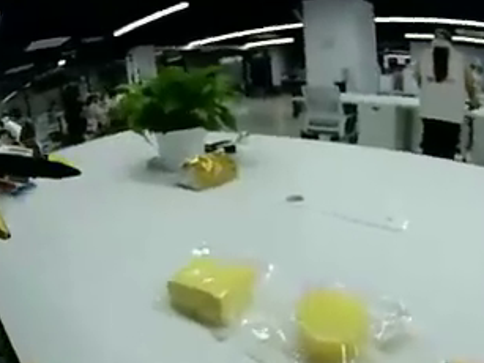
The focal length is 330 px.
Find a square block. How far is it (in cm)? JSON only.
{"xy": [212, 288], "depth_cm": 38.1}
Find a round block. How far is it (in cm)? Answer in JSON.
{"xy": [335, 324], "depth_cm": 30.8}
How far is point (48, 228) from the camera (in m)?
0.70
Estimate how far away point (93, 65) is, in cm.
477.4
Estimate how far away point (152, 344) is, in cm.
35.5
